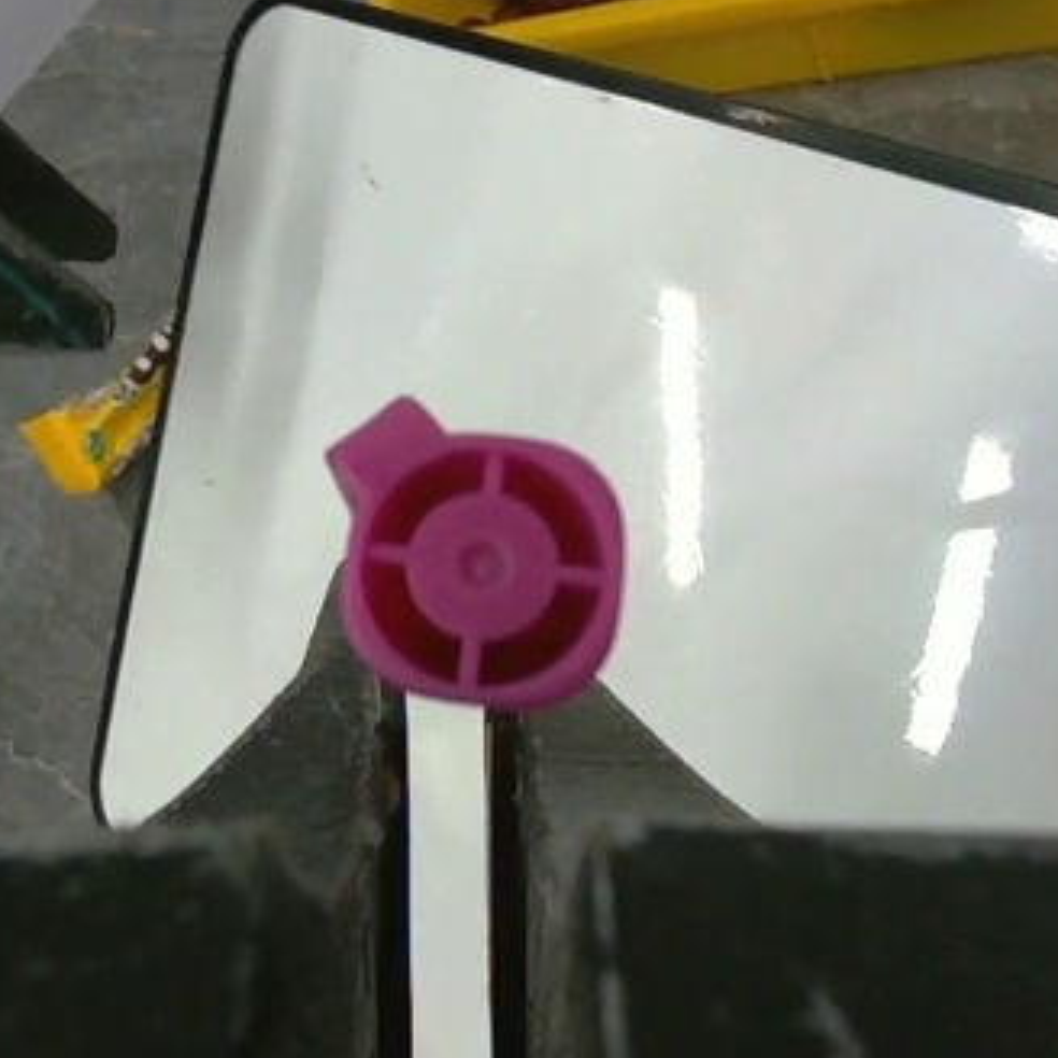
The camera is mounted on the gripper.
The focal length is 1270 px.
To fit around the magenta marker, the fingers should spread 17mm.
